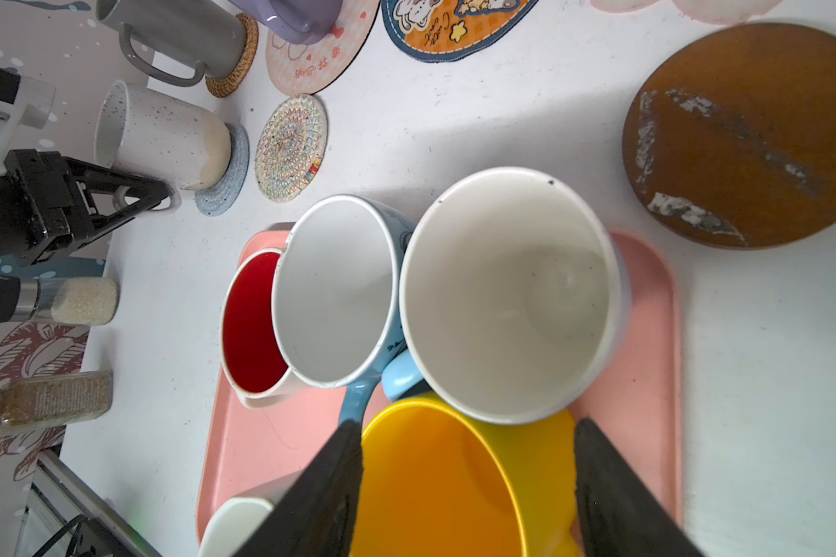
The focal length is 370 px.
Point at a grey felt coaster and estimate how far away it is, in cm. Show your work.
Location: (213, 200)
Edges: (207, 215), (245, 130)
Span in pixels = sqrt((245 - 207)**2 + (215 - 130)**2) = 93 px
Physical span ~ 10.3 cm
Depth = focal length * physical span / span in pixels = 370 * 10.3 / 93 = 41.0 cm
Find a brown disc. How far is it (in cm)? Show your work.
Location: (759, 133)
Edges: (709, 35), (809, 235)
Span in pixels = sqrt((809 - 709)**2 + (235 - 35)**2) = 224 px
Physical span ~ 10.7 cm
Depth = focal length * physical span / span in pixels = 370 * 10.7 / 224 = 17.7 cm
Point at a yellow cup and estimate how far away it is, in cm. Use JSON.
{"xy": [452, 497], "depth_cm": 19.9}
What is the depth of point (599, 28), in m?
0.242
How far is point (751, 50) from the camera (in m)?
0.189
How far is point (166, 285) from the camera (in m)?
0.460
